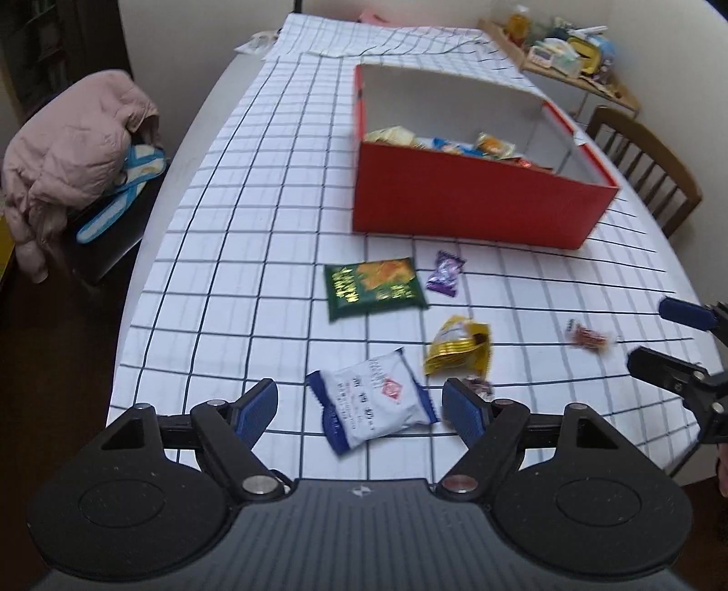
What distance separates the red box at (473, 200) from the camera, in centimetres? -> 29.3 cm
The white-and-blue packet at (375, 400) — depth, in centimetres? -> 23.1 cm
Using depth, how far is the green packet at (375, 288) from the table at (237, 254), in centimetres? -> 13.7 cm
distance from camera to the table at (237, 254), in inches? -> 12.3 in
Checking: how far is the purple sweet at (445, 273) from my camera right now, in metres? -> 0.307 m
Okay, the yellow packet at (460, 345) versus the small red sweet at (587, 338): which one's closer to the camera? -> the yellow packet
